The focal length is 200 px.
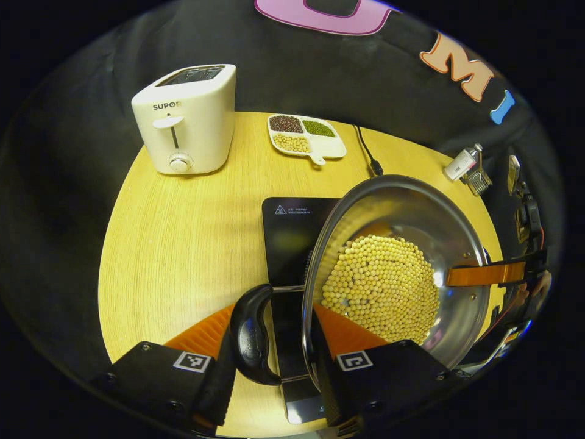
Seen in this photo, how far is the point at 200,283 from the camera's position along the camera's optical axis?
192 mm

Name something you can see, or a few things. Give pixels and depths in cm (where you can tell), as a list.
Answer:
- white toaster [185,119]: 17.3 cm
- beans [380,286]: 18.0 cm
- power cord [368,152]
- induction cooktop [289,244]: 20.9 cm
- pot [401,213]: 19.7 cm

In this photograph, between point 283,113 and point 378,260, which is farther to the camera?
point 283,113

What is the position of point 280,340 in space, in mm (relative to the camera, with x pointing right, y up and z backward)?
(-9, -135, -157)

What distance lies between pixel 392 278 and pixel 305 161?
258 mm

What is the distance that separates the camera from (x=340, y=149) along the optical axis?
0.369m

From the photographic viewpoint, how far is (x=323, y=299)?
0.536 feet

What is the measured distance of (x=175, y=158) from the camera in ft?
0.723

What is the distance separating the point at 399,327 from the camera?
6.22 inches

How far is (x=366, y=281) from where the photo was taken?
0.583 feet

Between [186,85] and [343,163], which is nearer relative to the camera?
[186,85]

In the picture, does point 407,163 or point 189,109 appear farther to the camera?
point 407,163

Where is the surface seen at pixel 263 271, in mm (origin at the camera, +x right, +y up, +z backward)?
(-33, -69, -219)

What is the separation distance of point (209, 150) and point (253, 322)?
0.240m

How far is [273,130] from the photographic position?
35.4 centimetres

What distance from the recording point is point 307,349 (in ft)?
0.282

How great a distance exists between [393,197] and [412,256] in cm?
9.5

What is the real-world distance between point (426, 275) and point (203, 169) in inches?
13.90
